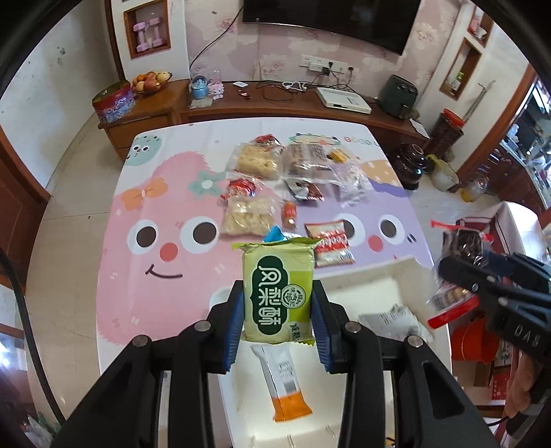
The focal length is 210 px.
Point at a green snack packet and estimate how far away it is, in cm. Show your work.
Position in the image: (278, 293)
Opposite edges: (244, 291), (311, 290)
Size in pixels = √((311 - 244)² + (291 - 290)²) = 67 px
Actual size ≈ 3.5 cm
Distance = focal length · actual size / size in pixels = 210 · 3.5 / 67 = 11.0 cm
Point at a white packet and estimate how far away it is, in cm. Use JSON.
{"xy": [393, 319], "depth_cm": 24.7}
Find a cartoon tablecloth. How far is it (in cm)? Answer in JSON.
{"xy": [165, 214], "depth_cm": 35.3}
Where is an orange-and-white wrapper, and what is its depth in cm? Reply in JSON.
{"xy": [282, 383], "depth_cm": 23.4}
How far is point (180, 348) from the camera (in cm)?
6.1
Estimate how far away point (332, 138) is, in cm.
49.0
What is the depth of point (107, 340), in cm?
24.0
